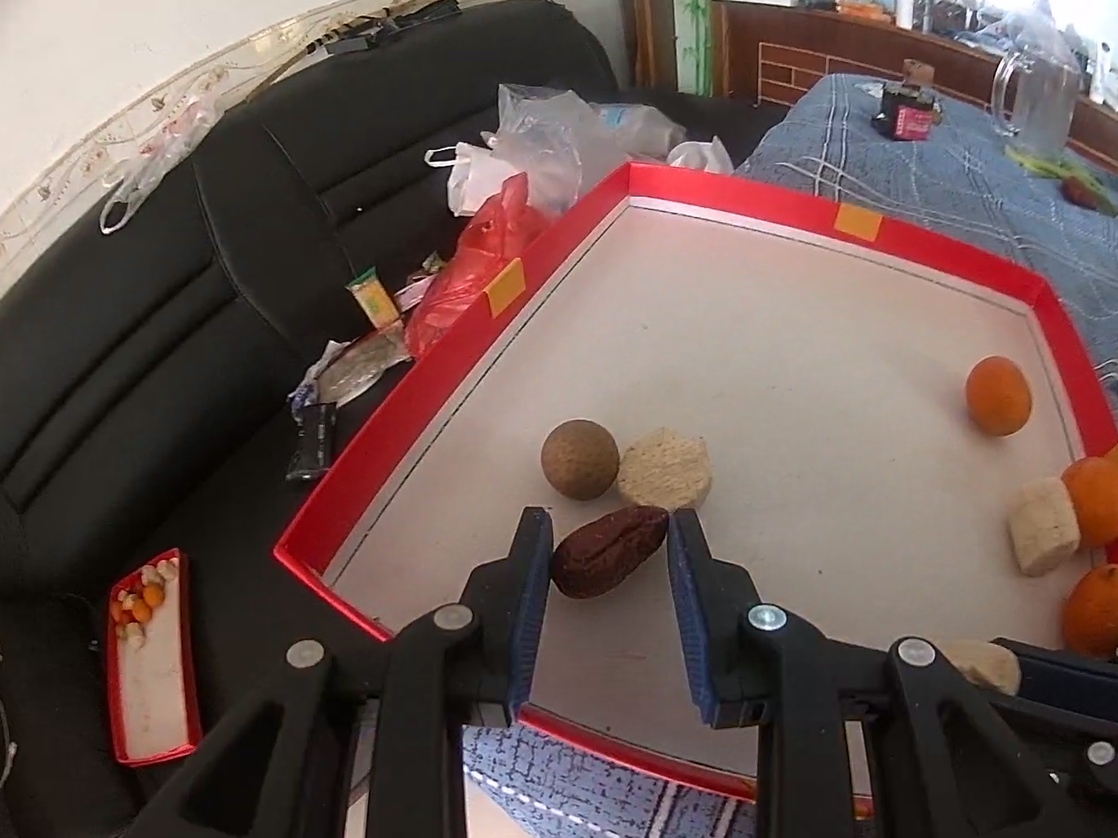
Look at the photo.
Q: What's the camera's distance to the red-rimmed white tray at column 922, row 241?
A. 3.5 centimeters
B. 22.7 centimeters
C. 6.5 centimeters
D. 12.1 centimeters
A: B.
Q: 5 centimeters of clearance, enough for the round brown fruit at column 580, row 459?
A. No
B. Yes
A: B.
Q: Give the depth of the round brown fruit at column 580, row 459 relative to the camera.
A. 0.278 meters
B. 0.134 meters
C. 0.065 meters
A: B.
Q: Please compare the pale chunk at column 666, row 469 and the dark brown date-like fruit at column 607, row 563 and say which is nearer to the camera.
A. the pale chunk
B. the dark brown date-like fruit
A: B.
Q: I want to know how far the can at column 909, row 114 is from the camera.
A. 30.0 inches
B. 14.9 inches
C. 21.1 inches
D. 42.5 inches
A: B.
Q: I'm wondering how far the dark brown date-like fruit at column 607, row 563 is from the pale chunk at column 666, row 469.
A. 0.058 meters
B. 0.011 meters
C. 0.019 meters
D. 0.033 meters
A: D.
